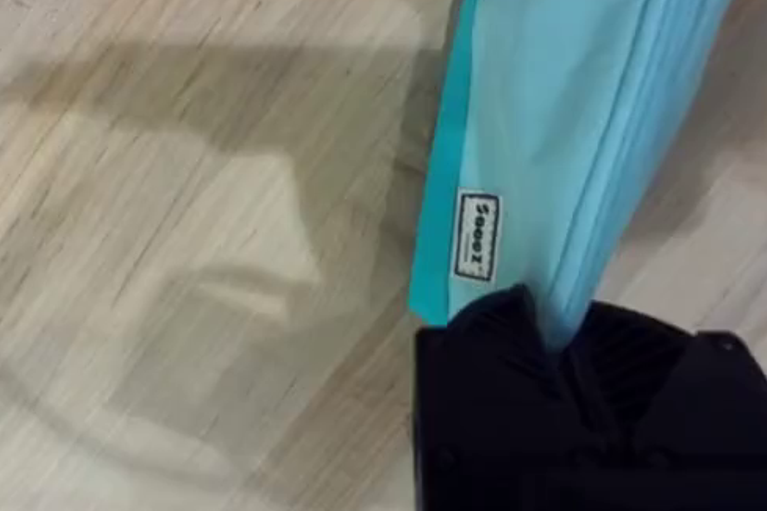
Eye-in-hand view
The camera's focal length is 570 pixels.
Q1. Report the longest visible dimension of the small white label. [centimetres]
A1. Around 3.0 cm

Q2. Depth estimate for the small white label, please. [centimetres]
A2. Around 19.9 cm

